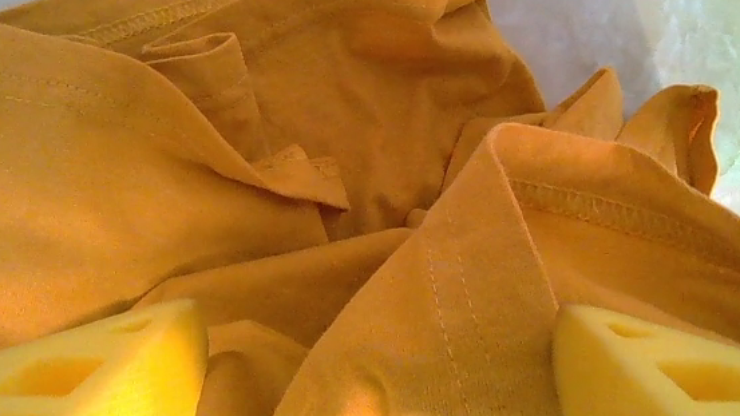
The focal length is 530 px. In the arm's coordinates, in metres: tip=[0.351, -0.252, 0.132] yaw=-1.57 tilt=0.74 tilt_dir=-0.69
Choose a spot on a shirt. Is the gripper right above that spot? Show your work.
Shirt: at (478, 253)
Going straight down, the gripper lands at: (347, 314)
Error right in the picture ≈ 0.022 m
Error up in the picture ≈ 0.012 m
Picture right, in the arm's axes = (cos(yaw), sin(yaw)) = (cos(-1.57), sin(-1.57)) = (0.001, -1.000)
Picture up, in the arm's axes = (-sin(yaw), cos(yaw)) = (1.000, 0.001)
Move = error right · picture right + error up · picture up = 0.022 · (0.001, -1.000) + 0.012 · (1.000, 0.001) = (0.012, -0.022) m
Goal = tip + move = (0.351, -0.252) + (0.012, -0.022) = (0.363, -0.274) m
Length of the move = √(0.012² + (-0.022)²) = 0.025 m
Lined up (within 0.02 m)? 0.025 ≥ 0.02, so no
